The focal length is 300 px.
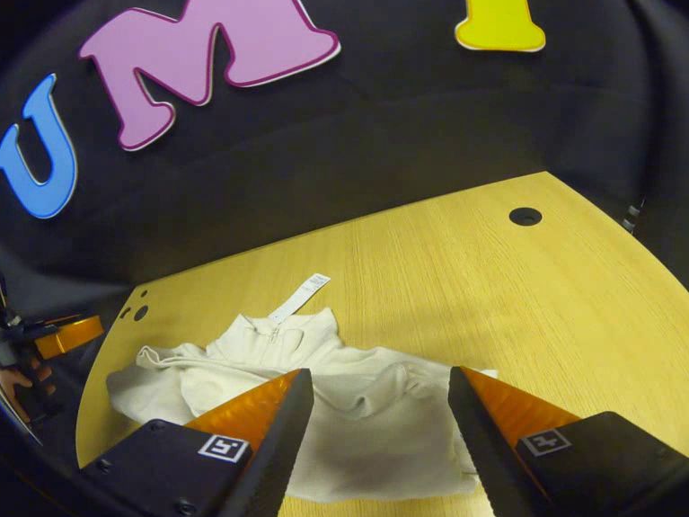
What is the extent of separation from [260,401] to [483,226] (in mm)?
455

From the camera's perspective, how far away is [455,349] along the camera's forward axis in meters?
0.298

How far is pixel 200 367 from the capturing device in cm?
37.7

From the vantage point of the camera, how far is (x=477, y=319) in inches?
12.46

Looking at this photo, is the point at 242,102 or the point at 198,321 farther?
the point at 198,321

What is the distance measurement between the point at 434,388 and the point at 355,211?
1.208ft

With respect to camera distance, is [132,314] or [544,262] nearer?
[544,262]

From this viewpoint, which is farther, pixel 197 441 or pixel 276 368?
pixel 276 368

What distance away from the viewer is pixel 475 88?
295 millimetres

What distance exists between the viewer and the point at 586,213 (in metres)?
0.374

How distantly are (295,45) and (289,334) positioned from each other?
1.364ft

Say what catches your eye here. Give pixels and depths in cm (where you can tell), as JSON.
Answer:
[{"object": "white tag", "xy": [298, 298], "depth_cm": 45.9}, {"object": "wooden table", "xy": [563, 316], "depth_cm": 26.4}, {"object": "cream garment", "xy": [338, 424]}]

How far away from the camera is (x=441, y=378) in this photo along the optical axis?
0.257m

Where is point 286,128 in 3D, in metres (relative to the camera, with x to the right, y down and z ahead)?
(-0.081, -0.193, 0.342)

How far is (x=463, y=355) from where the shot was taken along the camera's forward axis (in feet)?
0.941

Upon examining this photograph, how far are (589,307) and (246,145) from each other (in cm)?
51.2

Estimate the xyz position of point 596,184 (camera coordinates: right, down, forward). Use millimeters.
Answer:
(524, -175, 414)

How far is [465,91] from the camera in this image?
30.0cm
